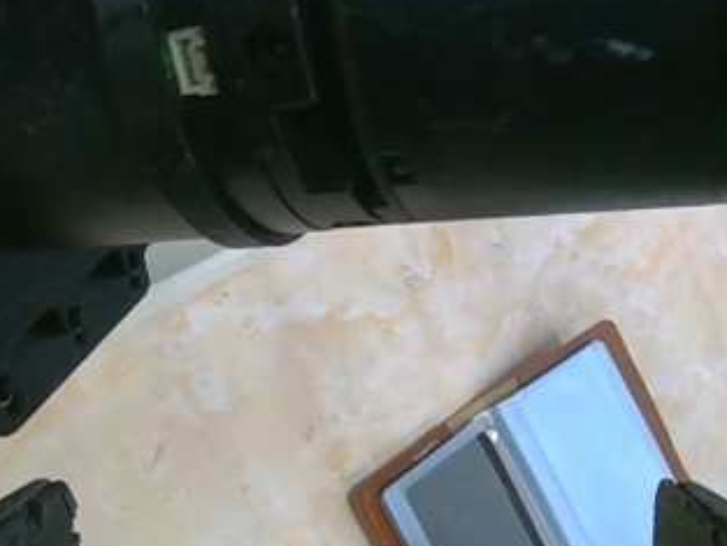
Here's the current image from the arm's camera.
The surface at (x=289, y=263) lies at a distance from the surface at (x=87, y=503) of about 4.8 in.
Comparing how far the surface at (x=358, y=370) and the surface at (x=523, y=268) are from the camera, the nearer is the surface at (x=358, y=370).
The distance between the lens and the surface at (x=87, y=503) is 11.9 in.
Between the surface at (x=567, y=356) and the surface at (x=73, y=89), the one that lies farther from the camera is the surface at (x=567, y=356).
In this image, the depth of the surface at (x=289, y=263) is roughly 15.0 in.
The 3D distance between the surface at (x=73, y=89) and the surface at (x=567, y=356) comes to 13.6 in.
